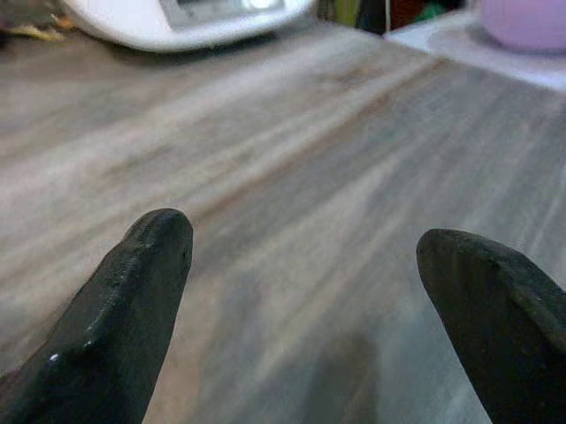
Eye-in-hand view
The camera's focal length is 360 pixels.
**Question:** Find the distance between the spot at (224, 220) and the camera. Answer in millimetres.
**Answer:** 178 mm

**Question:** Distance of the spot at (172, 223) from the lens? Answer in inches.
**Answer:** 3.5 in

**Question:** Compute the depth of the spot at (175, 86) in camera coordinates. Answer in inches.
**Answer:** 12.1 in

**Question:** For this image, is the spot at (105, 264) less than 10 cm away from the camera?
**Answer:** yes

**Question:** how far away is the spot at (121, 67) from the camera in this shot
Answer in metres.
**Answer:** 0.345 m

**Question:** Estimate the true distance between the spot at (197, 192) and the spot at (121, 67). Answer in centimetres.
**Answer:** 22.7 cm

